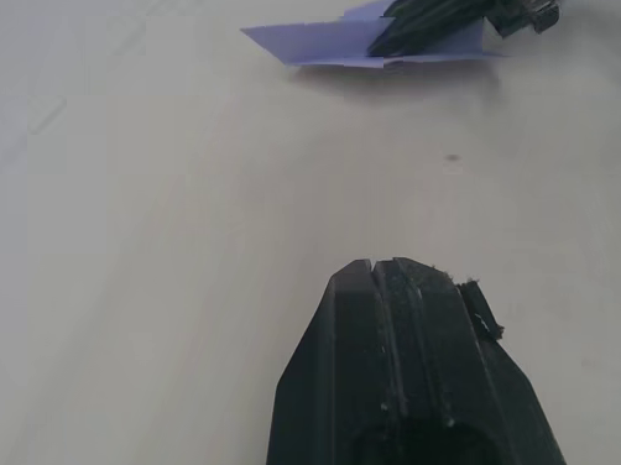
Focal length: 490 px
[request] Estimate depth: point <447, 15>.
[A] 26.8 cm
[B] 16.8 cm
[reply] A
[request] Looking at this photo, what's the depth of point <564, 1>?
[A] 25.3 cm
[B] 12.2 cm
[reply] A
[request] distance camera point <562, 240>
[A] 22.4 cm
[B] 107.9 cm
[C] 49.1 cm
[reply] A
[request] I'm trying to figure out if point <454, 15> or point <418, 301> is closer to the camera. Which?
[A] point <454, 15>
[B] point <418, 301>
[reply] B
